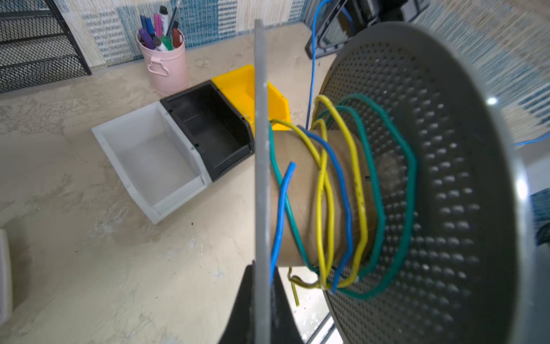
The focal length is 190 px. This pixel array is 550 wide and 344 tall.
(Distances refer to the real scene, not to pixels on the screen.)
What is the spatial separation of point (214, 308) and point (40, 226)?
0.319 metres

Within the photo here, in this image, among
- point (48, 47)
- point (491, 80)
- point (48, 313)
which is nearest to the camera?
point (48, 313)

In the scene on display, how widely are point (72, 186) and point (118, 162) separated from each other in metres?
0.129

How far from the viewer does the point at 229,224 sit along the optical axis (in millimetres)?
388

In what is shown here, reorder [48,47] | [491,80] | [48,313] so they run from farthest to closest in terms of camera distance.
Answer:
[491,80], [48,47], [48,313]

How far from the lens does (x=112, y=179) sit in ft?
1.238

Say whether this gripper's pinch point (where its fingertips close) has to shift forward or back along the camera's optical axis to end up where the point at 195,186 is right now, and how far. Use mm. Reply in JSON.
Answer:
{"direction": "forward", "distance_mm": 273}

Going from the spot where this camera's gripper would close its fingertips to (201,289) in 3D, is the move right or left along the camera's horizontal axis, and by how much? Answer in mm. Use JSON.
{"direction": "left", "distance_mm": 107}

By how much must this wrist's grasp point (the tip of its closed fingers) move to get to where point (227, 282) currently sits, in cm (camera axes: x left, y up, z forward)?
(6.5, -14.4, 25.1)

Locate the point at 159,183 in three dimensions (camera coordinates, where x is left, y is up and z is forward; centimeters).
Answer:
(21.1, -3.3, 39.2)

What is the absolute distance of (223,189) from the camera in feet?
1.365

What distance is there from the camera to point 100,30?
456 millimetres

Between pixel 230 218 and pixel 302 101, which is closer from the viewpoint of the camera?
pixel 230 218

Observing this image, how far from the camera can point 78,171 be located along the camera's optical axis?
371 mm

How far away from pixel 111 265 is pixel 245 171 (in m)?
0.283

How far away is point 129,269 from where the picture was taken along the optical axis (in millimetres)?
323

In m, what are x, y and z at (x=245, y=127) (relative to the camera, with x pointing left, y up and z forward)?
(0.040, 0.078, 0.412)

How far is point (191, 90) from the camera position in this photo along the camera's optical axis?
1.361ft

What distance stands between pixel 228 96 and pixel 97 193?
0.343 m

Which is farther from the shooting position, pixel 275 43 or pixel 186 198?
pixel 275 43

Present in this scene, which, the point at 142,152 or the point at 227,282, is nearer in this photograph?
the point at 227,282

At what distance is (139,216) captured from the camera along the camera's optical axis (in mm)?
360

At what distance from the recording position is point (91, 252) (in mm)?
322

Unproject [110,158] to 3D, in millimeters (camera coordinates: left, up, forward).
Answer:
(252, 11, 318)

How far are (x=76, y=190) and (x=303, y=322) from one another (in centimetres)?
47.2

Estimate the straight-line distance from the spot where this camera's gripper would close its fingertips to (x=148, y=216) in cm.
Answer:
30.2

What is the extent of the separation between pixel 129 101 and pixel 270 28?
22.42 inches
